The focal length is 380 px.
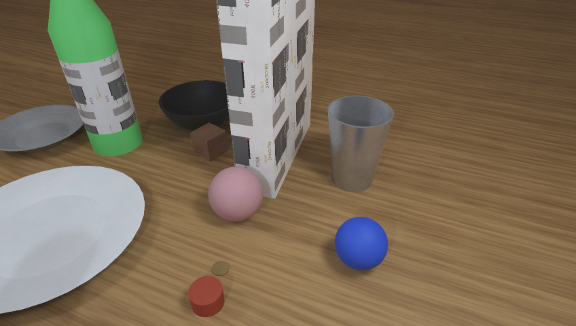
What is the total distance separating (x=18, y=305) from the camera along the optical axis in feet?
1.201

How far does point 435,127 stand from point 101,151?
54.2 centimetres

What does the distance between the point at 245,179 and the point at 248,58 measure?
136mm

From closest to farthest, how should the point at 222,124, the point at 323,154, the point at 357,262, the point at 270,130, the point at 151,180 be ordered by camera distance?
the point at 357,262, the point at 270,130, the point at 151,180, the point at 323,154, the point at 222,124

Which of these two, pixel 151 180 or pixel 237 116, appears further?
pixel 151 180

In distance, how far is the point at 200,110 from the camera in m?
0.689

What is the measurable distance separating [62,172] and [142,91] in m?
0.280

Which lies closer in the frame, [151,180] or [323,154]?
[151,180]

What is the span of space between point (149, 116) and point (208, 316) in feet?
1.390

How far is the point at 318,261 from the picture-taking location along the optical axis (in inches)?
16.78

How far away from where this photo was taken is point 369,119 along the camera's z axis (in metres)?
0.513

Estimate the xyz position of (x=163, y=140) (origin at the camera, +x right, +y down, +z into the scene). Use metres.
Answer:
(-0.203, -0.036, 0.619)

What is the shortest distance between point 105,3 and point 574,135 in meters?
1.365

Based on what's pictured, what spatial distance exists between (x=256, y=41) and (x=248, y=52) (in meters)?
0.016

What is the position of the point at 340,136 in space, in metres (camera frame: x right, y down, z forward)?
(0.064, -0.033, 0.463)

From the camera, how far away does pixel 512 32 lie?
1.030 metres

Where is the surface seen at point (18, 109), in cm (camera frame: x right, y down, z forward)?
(-50.0, -9.9, 70.4)

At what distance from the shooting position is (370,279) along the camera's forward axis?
40.7cm

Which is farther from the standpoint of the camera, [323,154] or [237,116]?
[323,154]

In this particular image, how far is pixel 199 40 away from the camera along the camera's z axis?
99.3 centimetres

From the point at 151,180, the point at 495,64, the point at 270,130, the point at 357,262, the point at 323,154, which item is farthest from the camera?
the point at 495,64

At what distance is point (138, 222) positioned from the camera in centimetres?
45.3

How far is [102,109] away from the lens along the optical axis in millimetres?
539
